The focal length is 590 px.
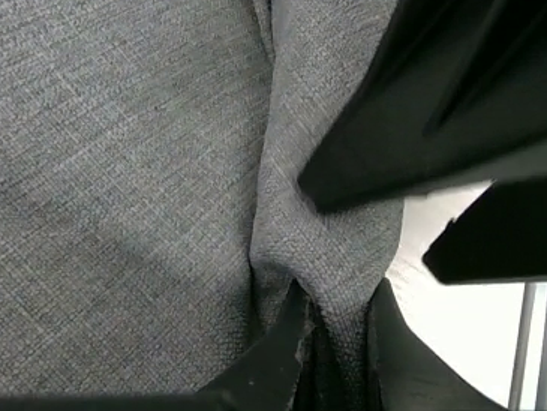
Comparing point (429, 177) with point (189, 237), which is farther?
point (189, 237)

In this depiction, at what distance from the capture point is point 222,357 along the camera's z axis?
0.472 feet

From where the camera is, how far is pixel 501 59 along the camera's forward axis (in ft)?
0.325

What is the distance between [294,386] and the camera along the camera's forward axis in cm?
8.5

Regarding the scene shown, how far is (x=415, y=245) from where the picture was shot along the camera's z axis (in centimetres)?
19.4

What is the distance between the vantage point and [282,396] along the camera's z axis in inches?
3.19

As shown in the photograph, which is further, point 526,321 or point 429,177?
point 526,321

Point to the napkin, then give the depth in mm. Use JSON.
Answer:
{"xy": [86, 128], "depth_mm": 142}

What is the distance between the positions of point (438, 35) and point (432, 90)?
0.013 m

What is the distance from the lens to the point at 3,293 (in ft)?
0.403

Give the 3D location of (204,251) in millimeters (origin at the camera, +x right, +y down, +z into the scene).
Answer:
(-17, 11, 149)

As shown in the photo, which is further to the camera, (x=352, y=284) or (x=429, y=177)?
(x=352, y=284)

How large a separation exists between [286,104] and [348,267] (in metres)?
0.044

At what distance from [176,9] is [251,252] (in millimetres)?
70

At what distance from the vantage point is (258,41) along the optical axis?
0.179 m

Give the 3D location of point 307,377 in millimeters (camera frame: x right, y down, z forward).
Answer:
(6, 28, 95)

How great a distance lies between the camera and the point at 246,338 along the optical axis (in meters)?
0.149
